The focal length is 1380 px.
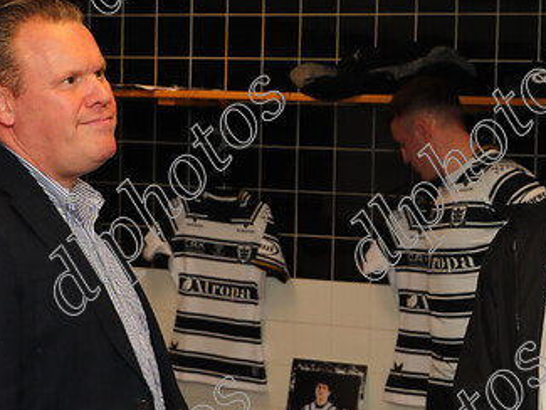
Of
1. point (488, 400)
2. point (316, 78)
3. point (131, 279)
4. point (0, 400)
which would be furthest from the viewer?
point (316, 78)

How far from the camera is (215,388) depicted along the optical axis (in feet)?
16.4

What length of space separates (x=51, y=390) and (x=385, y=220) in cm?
286

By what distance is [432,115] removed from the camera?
4008 mm

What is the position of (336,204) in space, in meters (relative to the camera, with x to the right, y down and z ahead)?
(0.22, 0.00, 4.80)

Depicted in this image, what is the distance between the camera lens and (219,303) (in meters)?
4.95

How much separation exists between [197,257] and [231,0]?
0.93 meters

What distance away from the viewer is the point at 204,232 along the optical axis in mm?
4959

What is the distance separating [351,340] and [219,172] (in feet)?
2.57

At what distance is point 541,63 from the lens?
4388 millimetres

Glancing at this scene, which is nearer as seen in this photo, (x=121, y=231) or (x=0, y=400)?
(x=0, y=400)

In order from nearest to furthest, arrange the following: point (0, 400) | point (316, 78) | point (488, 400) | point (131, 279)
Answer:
1. point (0, 400)
2. point (131, 279)
3. point (488, 400)
4. point (316, 78)

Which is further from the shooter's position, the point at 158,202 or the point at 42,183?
the point at 158,202

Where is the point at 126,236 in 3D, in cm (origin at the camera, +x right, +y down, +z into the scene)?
(-54, 12, 520)

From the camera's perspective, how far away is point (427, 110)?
13.2 ft

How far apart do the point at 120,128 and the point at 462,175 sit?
5.43ft

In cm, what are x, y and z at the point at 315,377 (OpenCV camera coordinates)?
(15, 61, 483)

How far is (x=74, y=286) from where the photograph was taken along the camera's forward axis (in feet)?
6.26

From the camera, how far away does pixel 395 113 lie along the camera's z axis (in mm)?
4079

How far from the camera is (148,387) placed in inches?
77.6

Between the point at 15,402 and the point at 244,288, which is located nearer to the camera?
the point at 15,402

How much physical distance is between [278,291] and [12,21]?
9.81ft

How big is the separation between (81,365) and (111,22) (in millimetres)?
3515
